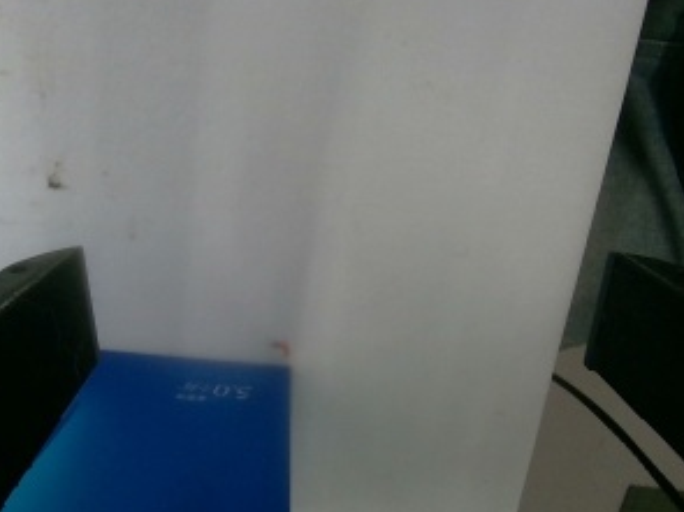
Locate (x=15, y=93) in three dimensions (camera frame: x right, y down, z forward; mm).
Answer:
(-147, -73, 210)

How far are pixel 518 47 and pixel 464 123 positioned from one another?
3.9 centimetres

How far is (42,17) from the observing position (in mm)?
202

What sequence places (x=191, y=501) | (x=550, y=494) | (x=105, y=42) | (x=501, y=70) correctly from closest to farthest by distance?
1. (x=191, y=501)
2. (x=105, y=42)
3. (x=501, y=70)
4. (x=550, y=494)

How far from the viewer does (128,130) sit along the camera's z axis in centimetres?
22.1

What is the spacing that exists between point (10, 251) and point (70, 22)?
11.3cm

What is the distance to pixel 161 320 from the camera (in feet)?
0.820

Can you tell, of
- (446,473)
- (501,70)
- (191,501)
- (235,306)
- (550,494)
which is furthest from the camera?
(550,494)

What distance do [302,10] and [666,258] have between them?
0.293m

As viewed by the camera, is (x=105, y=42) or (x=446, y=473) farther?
(x=446, y=473)

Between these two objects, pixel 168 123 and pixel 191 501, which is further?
pixel 168 123

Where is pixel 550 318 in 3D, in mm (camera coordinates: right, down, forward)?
(106, 32, 271)

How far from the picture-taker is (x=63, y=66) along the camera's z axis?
0.209 metres

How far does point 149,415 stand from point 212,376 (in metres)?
0.040

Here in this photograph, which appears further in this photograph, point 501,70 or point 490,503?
point 490,503

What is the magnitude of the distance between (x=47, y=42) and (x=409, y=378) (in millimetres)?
238

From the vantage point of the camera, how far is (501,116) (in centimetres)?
23.7

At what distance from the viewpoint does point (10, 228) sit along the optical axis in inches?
8.98

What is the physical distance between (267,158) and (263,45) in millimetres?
49

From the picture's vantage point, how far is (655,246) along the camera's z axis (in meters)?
0.356

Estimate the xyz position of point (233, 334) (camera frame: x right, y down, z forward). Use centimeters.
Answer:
(-5.7, 4.1, 25.6)

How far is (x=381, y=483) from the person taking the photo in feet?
0.961

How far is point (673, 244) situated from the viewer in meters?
0.355
